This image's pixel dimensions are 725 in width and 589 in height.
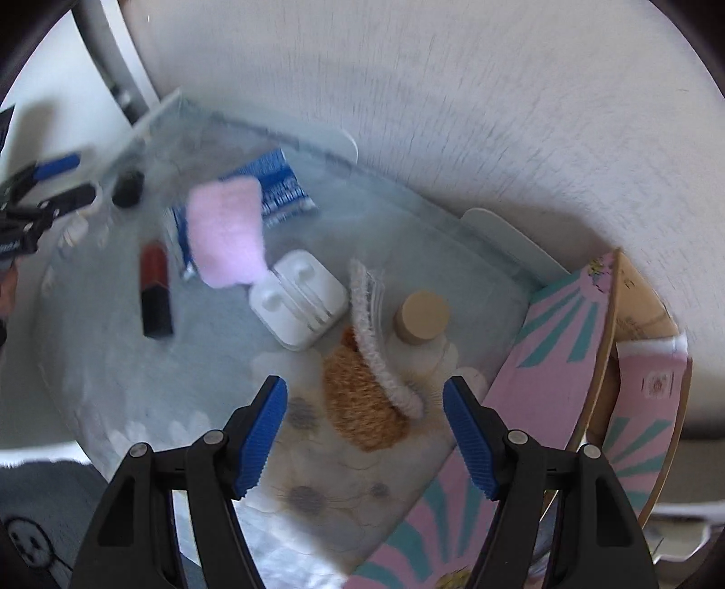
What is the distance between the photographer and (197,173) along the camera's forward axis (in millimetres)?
206

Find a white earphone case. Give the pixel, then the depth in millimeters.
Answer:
[299,299], 191 millimeters

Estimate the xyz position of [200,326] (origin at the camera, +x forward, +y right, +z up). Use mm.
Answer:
(184, -121, -15)

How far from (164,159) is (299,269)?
20.5 centimetres

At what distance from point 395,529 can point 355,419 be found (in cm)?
9.8

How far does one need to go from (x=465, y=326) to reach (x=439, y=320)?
0.029 metres

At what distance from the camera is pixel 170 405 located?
17.3 centimetres

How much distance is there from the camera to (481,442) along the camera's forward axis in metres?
0.073

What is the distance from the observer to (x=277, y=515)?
0.158 m

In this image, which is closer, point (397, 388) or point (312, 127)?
point (397, 388)

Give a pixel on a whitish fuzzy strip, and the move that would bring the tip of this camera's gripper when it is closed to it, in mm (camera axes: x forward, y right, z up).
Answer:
[371,350], offset (46, 5, 9)

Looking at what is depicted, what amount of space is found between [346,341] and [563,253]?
19.4cm

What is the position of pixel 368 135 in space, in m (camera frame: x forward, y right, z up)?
(0.214, 0.006, 0.151)

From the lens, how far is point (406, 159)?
215 mm

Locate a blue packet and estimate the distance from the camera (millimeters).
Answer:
[281, 186], 193 millimeters

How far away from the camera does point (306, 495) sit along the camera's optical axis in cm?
16.3

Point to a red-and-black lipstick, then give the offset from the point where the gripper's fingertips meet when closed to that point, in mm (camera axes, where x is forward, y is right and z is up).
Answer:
(155, 290), offset (42, -159, 48)

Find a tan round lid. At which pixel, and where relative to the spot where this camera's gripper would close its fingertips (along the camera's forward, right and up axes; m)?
(422, 317), offset (0.052, 0.039, 0.029)

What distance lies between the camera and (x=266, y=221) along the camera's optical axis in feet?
0.653

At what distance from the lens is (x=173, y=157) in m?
0.207

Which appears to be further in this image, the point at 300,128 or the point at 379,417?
the point at 300,128

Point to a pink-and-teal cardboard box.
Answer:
(567,363)
